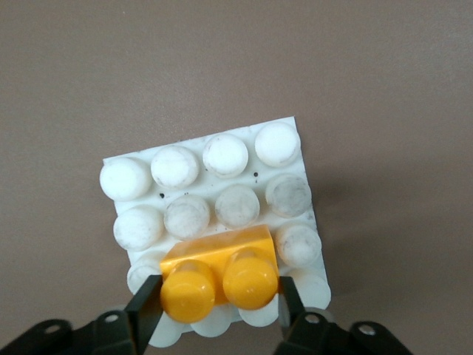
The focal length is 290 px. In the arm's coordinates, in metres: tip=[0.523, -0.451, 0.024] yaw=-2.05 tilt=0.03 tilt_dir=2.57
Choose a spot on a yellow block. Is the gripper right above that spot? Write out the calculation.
Yellow block: pixel (219, 269)
Where the gripper would land: (220, 289)
Error right in the image ≈ 0.001 m
Error up in the image ≈ 0.016 m
Image right, in the arm's axes = (cos(yaw), sin(yaw)) = (cos(-2.05), sin(-2.05)) = (-0.461, -0.887)
Image up, in the arm's axes = (-sin(yaw), cos(yaw)) = (0.887, -0.461)
Move = error right × image right + error up × image up = 0.001 × (-0.461, -0.887) + 0.016 × (0.887, -0.461) = (0.014, -0.008) m
New position = tip + move = (0.523, -0.451) + (0.014, -0.008) = (0.537, -0.459) m
Distance to move = √(0.014² + (-0.008)²) = 0.016 m
Lined up (within 0.02 m)? 0.016 < 0.02, so yes
